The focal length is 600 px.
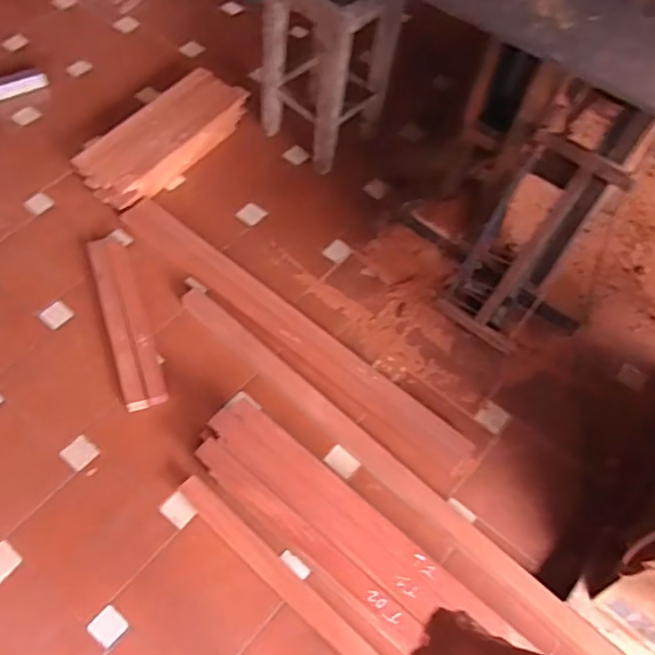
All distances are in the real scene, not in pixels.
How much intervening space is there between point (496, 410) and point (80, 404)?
1.17 meters

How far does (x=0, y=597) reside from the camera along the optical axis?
1.24 metres

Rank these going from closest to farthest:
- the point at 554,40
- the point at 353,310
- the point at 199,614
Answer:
the point at 554,40, the point at 199,614, the point at 353,310

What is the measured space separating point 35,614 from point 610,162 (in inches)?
64.10

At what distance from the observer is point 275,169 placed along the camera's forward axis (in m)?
2.06

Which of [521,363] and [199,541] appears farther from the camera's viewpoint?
[521,363]

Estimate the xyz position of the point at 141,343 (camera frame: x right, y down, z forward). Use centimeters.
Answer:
(-51.7, 4.8, 161.2)

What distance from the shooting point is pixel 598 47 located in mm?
1120

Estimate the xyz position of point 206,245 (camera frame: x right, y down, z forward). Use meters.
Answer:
(-0.382, -0.248, 1.861)

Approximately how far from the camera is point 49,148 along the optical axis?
1992mm

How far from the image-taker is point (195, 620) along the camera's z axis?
1.30 m

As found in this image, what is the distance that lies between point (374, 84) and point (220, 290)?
0.81 meters

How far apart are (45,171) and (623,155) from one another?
5.415 ft

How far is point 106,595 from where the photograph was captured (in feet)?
4.22

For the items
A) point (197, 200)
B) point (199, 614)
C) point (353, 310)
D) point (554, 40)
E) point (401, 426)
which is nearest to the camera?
point (554, 40)

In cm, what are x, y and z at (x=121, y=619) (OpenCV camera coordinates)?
(-47.1, 66.7, 127.1)

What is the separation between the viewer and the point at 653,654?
130.1 cm

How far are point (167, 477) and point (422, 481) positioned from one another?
0.64 metres

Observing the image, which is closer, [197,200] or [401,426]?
[401,426]

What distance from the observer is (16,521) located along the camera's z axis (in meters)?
1.39

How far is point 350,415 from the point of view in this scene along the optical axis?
62.35 inches

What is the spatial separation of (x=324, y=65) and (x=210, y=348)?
881 mm

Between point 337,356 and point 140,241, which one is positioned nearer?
point 337,356
